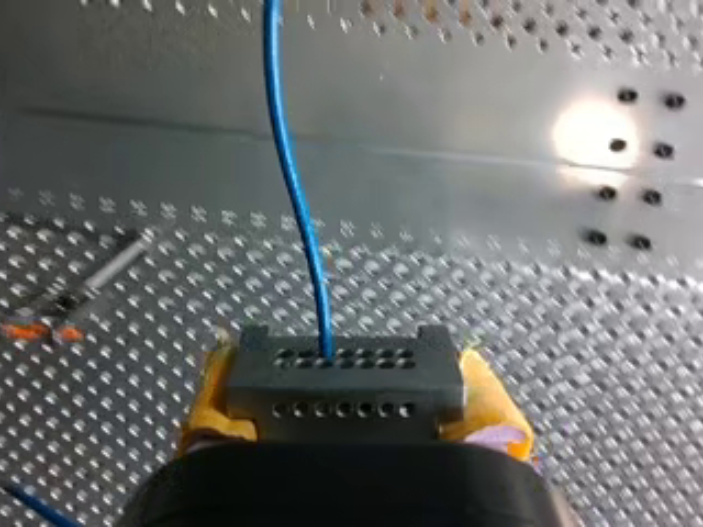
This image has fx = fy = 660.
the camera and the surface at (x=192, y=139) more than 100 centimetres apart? nope
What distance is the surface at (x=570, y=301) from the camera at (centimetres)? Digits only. 45.9
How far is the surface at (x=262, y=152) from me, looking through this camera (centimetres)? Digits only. 42.9
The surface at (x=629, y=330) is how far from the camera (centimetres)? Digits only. 46.6
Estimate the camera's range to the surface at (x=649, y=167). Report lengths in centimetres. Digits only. 43.5
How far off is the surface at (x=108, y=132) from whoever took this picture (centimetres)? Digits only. 42.4
